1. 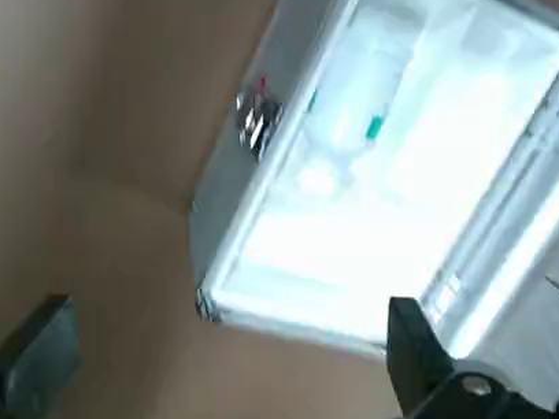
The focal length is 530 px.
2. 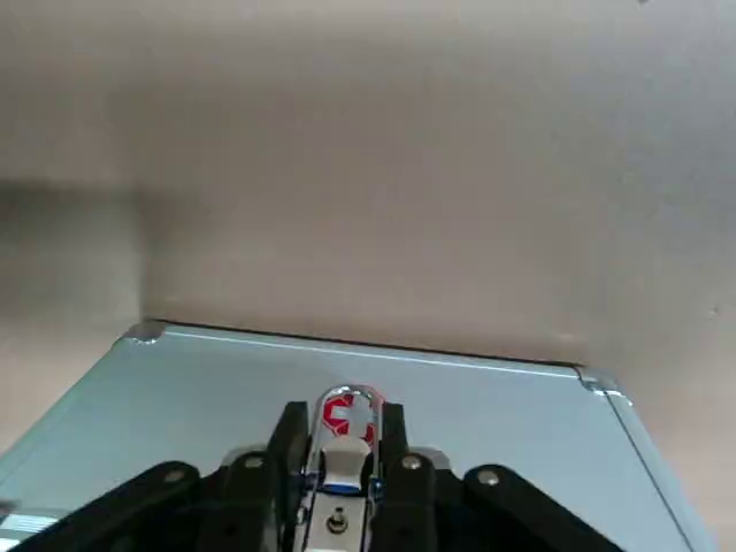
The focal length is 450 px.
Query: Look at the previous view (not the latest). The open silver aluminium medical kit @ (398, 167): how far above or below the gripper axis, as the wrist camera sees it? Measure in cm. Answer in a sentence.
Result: Move 0.9 centimetres up.
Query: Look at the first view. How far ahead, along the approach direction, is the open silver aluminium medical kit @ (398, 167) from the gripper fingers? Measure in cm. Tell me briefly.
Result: Something like 16.4 centimetres.
